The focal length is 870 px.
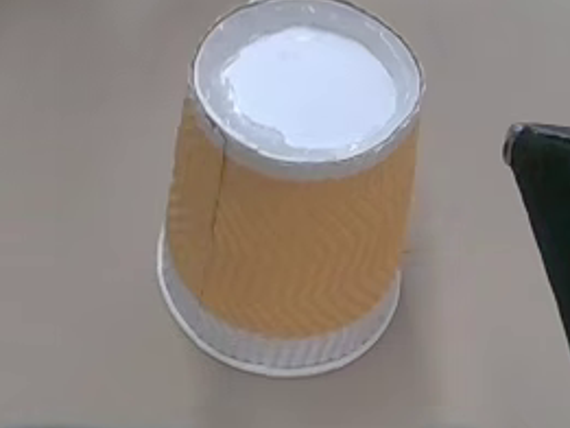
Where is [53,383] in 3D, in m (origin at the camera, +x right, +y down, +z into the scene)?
(-0.061, 0.044, 0.231)

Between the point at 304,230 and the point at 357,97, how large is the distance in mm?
33

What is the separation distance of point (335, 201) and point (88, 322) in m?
0.086

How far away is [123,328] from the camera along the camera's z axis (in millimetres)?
243

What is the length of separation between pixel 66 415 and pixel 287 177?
0.298ft

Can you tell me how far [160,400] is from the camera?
234 millimetres

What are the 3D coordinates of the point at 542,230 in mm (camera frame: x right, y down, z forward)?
(29, 1, 103)

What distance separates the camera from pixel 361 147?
0.621ft

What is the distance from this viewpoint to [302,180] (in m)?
0.190

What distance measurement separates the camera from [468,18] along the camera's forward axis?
326mm

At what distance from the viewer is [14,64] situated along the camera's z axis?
0.954ft

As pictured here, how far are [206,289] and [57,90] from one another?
104 millimetres

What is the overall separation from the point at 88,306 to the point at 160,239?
3.0 centimetres

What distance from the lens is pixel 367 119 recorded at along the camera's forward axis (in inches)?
7.60

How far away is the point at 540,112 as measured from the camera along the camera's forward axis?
30.1 cm

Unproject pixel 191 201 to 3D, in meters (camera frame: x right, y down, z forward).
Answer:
(-0.023, -0.003, 0.211)

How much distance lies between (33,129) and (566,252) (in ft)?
0.699

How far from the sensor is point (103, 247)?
0.256m
